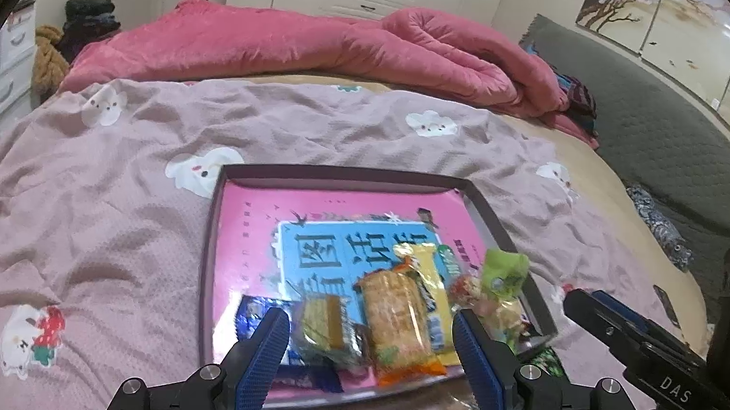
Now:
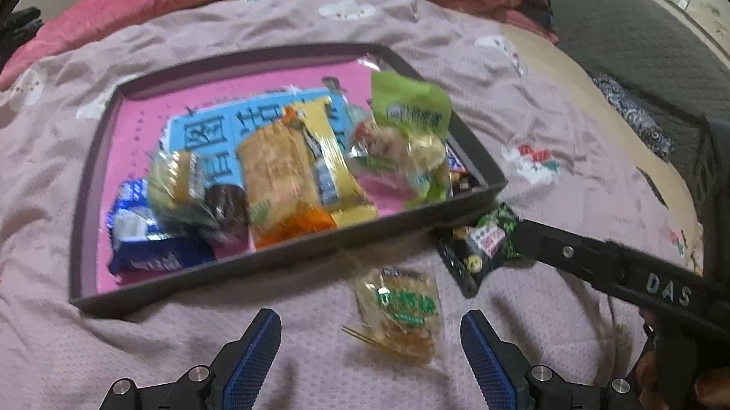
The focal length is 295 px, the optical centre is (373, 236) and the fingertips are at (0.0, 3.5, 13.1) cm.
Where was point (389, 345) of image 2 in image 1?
out of view
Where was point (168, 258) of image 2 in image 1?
[303, 379]
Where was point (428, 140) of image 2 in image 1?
[512, 304]
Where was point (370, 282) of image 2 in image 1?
out of view
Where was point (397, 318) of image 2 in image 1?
out of view
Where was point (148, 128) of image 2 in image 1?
[256, 225]
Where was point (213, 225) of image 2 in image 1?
[351, 362]
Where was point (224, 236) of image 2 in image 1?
[355, 368]
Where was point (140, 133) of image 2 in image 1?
[248, 229]
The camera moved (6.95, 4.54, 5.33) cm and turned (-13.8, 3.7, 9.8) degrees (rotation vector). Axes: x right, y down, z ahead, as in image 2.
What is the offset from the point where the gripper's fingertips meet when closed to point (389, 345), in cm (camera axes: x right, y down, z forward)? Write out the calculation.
Match in image 1: out of view, so can't triangulate
Depth ~ 13.7 cm
Right of the camera ~ 0.8 cm
Down from the camera ~ 5.4 cm
From the fingertips = (right, down, depth) - fingertips = (0.8, 5.4, 13.7) - (0.0, 3.5, 13.1) = (0.8, 1.9, 0.6) cm
Is that point where the fingertips would close? no
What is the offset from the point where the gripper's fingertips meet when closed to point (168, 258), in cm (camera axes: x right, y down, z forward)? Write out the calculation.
Match in image 1: (303, 379)
Lens distortion: too large to triangulate
Depth ~ 13.6 cm
Right of the camera ~ -11.5 cm
Down from the camera ~ 1.2 cm
From the fingertips = (right, down, depth) - fingertips = (-11.5, 1.2, 13.6) - (0.0, 3.5, 13.1) = (-11.5, -2.3, 0.5) cm
Is that point where the fingertips would close? no
